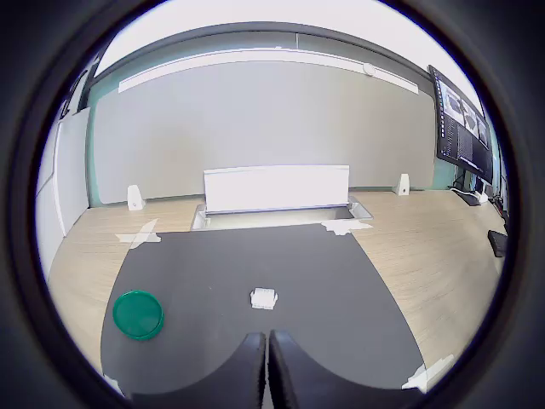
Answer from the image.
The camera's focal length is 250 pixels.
Width-wise, the white terminal located at [263, 299] comes in at 31 millimeters.
